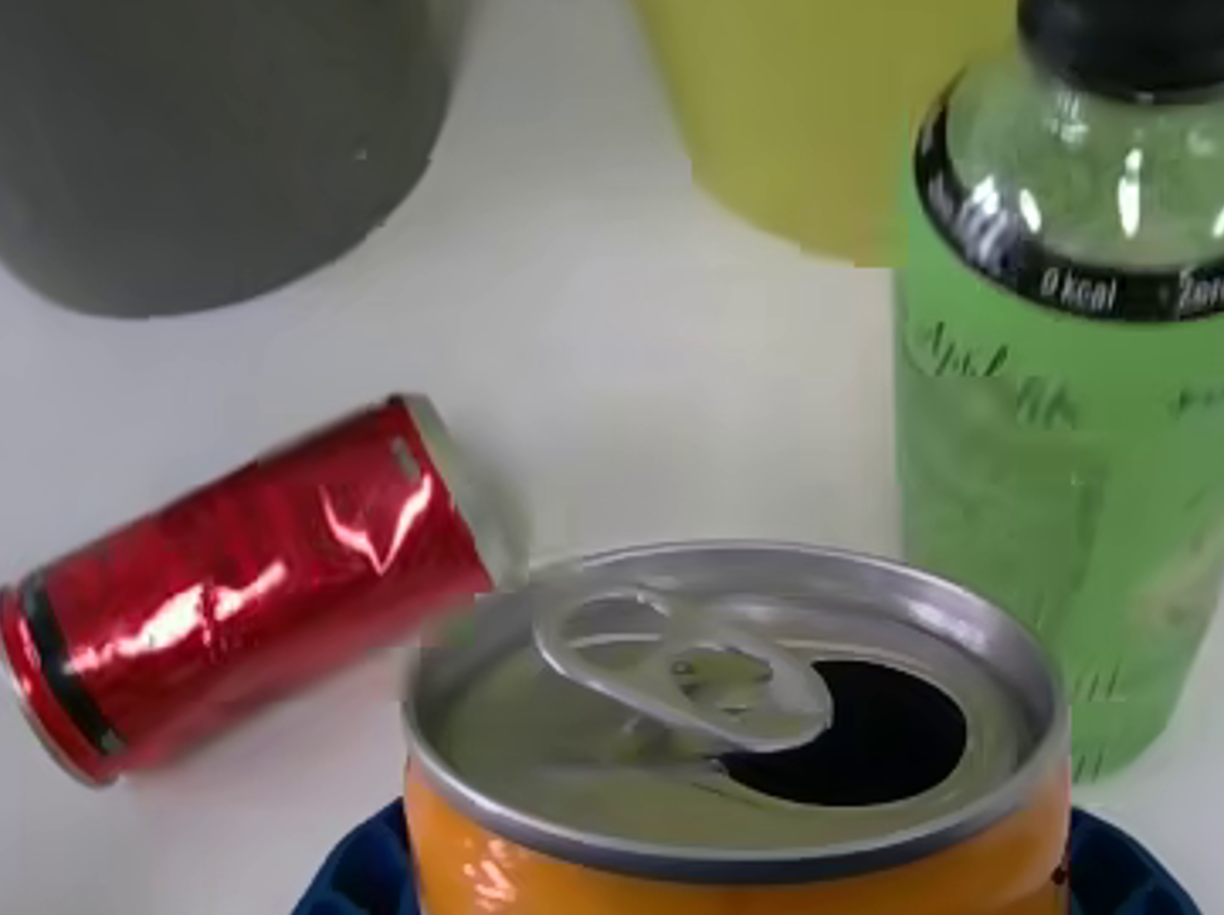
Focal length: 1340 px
**Not the length, the width: how wide is the can at (x=150, y=642)?**
5.2 cm.

**What's the real length of the can at (x=150, y=642), longest dimension?**
10.5 cm.

